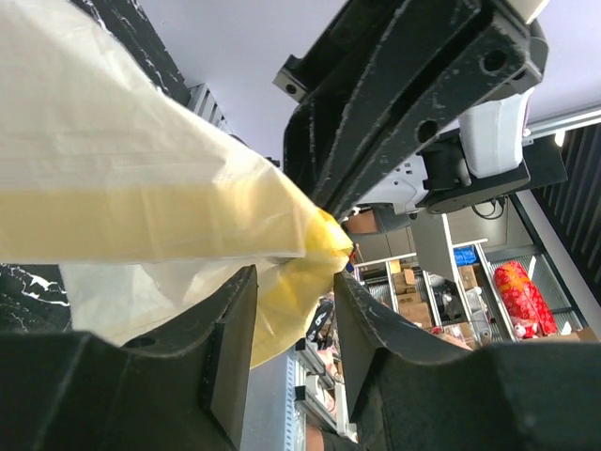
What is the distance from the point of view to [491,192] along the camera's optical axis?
45.5 cm

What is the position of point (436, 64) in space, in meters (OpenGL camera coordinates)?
(0.050, 0.061, -0.135)

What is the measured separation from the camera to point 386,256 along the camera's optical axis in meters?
4.323

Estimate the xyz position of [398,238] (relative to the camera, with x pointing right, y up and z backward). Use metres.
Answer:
(1.155, -0.110, -4.371)

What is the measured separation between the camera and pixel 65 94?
0.104m

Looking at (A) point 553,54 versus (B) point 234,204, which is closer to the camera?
(B) point 234,204

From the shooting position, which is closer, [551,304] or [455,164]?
[455,164]

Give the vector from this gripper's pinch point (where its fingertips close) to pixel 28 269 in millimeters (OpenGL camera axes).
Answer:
(-218, -13, -142)

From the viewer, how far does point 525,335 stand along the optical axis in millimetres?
3477

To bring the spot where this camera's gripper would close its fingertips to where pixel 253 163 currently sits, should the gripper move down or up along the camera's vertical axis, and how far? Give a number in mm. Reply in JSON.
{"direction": "up", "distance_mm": 41}

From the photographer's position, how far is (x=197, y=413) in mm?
67

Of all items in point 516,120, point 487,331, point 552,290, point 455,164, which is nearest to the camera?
point 516,120

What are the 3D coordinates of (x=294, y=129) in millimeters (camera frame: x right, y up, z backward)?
(-4, 51, -188)

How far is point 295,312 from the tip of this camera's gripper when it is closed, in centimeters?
1.4

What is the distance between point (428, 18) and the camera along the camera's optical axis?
0.126 m

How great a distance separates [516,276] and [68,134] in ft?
13.989

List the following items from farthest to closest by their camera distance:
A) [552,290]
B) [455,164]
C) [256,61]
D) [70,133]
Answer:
[552,290] > [256,61] > [455,164] > [70,133]

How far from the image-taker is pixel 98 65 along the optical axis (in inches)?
4.13

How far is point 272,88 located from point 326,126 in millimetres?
581

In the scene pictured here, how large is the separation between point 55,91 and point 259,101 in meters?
0.660

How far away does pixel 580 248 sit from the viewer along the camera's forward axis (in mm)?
3831

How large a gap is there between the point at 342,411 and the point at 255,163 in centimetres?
100.4

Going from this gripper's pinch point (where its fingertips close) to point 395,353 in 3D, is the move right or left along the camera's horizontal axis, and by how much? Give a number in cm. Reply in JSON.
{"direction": "right", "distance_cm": 1.9}

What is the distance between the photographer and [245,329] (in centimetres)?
11.6

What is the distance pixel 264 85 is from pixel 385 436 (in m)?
0.712

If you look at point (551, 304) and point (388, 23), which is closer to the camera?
point (388, 23)
